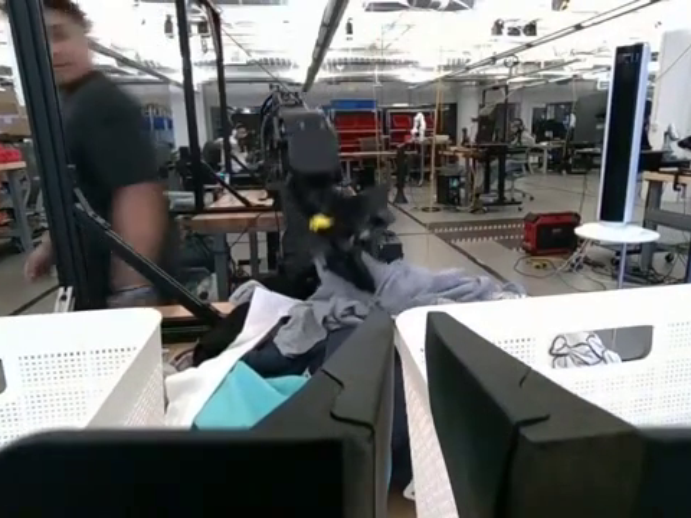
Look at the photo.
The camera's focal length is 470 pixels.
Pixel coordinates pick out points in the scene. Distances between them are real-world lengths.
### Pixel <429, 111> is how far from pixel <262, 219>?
398cm or so.

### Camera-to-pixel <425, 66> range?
It's roughly 536cm from the lens.

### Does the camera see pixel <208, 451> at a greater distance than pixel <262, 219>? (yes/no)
no

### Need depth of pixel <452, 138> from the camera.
It's roughly 561cm from the lens.

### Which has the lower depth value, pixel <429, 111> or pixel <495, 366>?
The nearer one is pixel <495, 366>.

